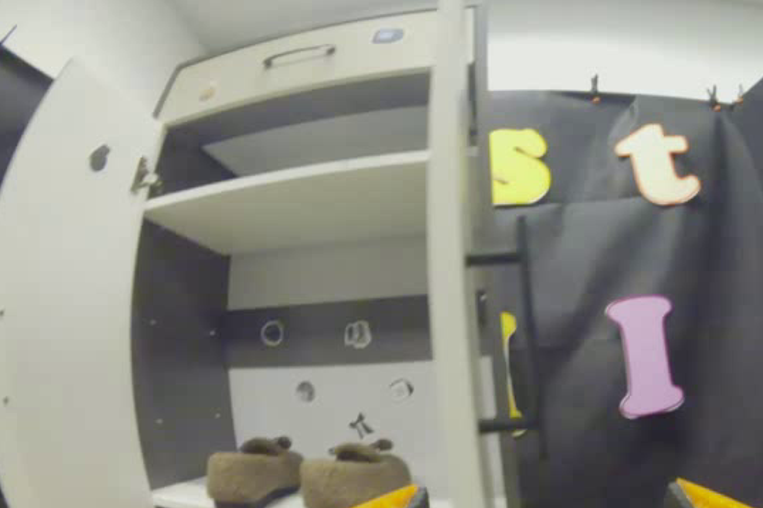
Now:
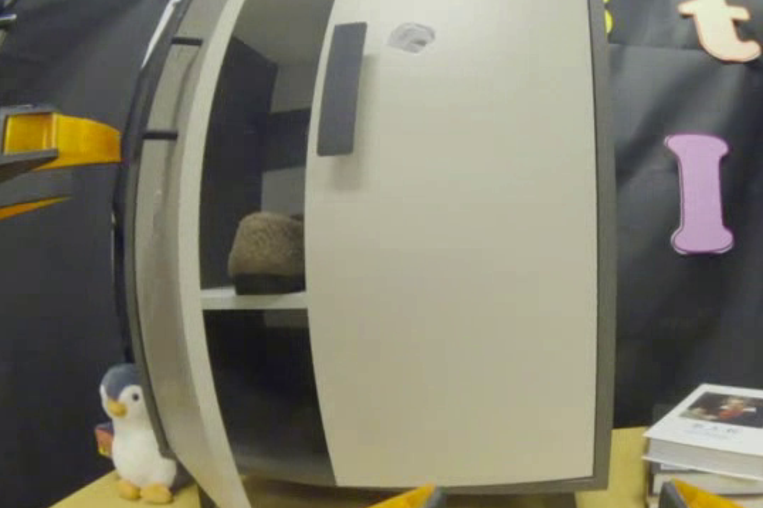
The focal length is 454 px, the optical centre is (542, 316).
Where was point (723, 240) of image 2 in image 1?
[673, 398]
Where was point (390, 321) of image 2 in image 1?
out of view
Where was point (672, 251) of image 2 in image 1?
[622, 418]
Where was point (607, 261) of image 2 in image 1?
[513, 501]
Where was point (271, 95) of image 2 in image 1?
[227, 292]
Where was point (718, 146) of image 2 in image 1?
[660, 305]
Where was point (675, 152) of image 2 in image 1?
[617, 320]
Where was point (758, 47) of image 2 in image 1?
[697, 182]
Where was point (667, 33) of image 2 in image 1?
[605, 181]
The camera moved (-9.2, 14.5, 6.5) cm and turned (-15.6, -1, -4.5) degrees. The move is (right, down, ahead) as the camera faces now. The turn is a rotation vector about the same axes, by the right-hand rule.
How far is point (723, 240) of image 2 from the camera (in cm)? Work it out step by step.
In image 1: (673, 398)
Lens distortion: too large to triangulate
Depth by eye ≈ 93.4 cm
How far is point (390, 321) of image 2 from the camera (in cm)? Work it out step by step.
In image 1: out of view, so can't triangulate
Depth by eye ≈ 37.8 cm
